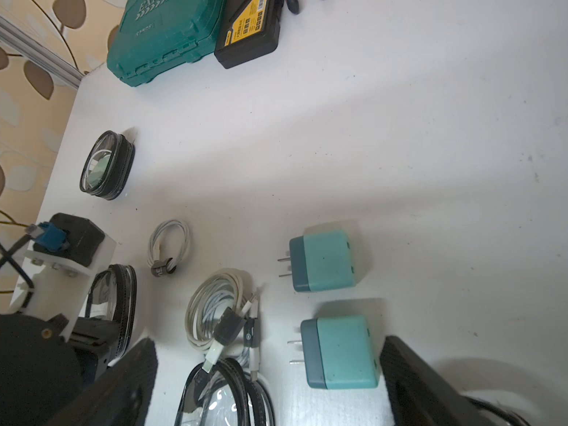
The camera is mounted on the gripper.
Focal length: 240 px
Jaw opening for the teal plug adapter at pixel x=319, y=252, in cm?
Somewhere near 4.6 cm.
